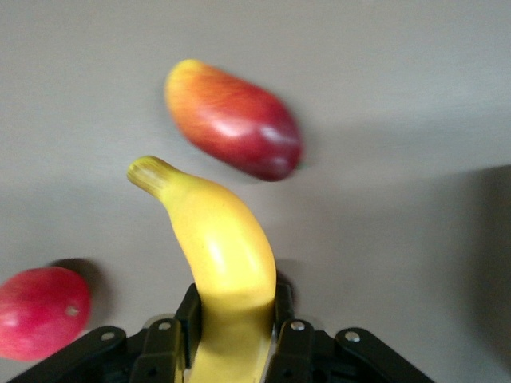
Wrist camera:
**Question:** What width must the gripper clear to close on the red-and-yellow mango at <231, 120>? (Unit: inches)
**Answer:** The true width of the red-and-yellow mango at <231, 120> is 2.4 in.

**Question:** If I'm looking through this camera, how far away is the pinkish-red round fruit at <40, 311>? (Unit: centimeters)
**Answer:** The depth of the pinkish-red round fruit at <40, 311> is 24.2 cm.

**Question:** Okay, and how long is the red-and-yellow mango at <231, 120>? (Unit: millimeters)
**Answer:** The physical length of the red-and-yellow mango at <231, 120> comes to roughly 115 mm.

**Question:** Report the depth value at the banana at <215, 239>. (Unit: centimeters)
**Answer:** The distance between the lens and the banana at <215, 239> is 13.7 cm.

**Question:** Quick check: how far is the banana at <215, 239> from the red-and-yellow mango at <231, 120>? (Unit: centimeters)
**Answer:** The direct distance between the banana at <215, 239> and the red-and-yellow mango at <231, 120> works out to 10.8 cm.

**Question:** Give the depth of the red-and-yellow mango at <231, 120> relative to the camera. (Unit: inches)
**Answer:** From the viewpoint of this photo, the red-and-yellow mango at <231, 120> is 8.5 in away.

